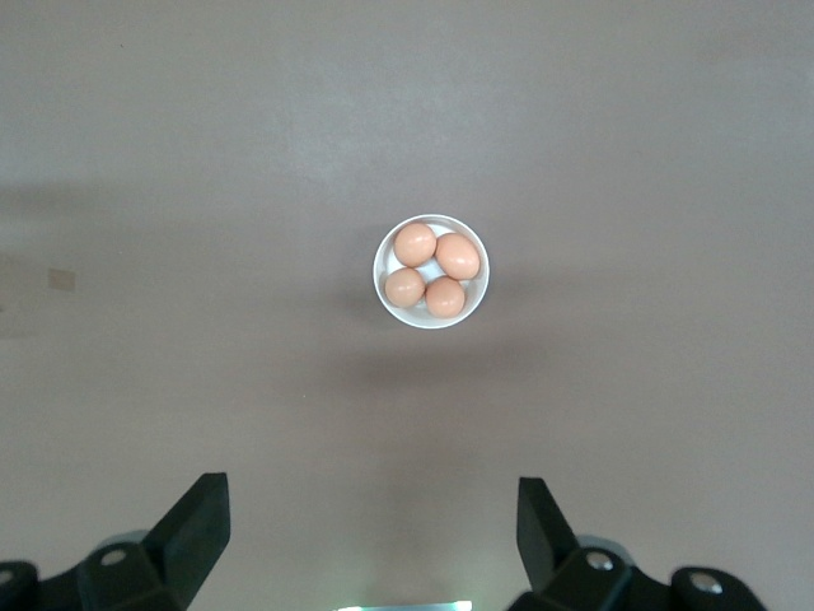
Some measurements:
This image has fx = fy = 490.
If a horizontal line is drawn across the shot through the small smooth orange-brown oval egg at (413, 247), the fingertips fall below it.
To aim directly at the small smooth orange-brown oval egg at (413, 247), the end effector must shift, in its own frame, up.
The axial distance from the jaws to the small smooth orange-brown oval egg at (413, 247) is 34.7cm.
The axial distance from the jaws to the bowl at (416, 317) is 36.2cm.
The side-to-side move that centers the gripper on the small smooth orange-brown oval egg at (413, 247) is 1.8cm right.
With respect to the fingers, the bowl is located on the right.
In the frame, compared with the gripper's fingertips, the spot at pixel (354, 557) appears lower.
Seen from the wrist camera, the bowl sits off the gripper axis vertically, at 0.7cm up.
